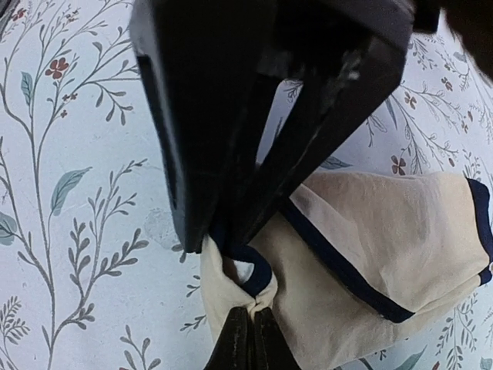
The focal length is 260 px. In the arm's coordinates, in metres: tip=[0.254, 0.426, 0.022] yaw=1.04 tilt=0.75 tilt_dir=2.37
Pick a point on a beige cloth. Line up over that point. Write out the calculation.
Beige cloth: at (406, 230)
Spot straight below the gripper: (245, 311)
Error right in the image: about 0.094 m
Error up in the image: about 0.032 m
Image right, in the arm's axes = (cos(yaw), sin(yaw)) = (cos(1.04), sin(1.04)) = (0.506, 0.862)
Image up, in the arm's axes = (-sin(yaw), cos(yaw)) = (-0.862, 0.506)
Move = error right * image right + error up * image up = 0.094 * (0.506, 0.862) + 0.032 * (-0.862, 0.506) = (0.020, 0.097) m
Goal = tip + move = (0.254, 0.426) + (0.020, 0.097) = (0.274, 0.523) m
Length of the move = sqrt(0.020^2 + 0.097^2) = 0.099 m
Already lined up (within 0.02 m)? 0.099 >= 0.02, so no
